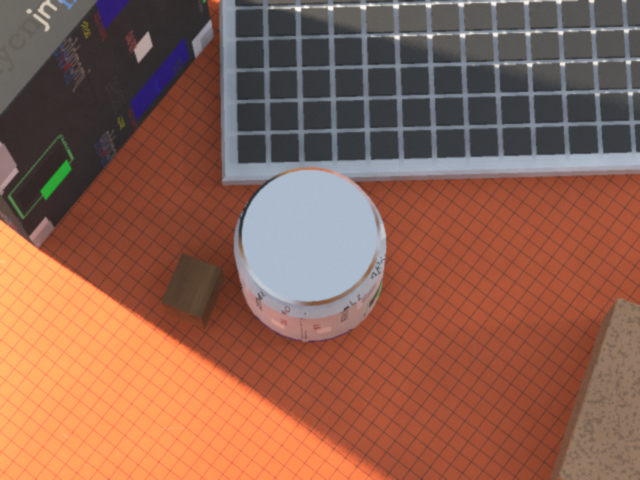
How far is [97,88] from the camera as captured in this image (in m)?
1.01

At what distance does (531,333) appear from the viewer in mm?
1097

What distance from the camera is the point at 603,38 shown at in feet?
3.67

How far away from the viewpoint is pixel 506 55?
111.7 centimetres

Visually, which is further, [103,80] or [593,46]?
[593,46]

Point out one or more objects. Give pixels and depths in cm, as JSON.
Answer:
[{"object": "jar", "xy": [310, 254], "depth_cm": 101.1}]

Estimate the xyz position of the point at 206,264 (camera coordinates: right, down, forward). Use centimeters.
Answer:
(-6.3, 1.4, 107.3)

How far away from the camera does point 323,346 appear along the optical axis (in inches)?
43.16

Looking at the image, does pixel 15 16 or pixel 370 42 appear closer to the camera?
pixel 15 16

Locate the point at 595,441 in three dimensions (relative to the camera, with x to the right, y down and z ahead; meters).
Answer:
(0.146, 0.107, 1.024)

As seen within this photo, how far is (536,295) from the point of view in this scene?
1102mm

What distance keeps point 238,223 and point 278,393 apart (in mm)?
112

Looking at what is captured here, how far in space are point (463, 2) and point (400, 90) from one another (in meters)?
0.07

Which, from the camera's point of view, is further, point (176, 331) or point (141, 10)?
point (176, 331)

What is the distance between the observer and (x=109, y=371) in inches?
43.07

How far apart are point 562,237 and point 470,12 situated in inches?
5.56

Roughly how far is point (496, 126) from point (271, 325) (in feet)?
0.57

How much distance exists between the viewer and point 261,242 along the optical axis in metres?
1.01
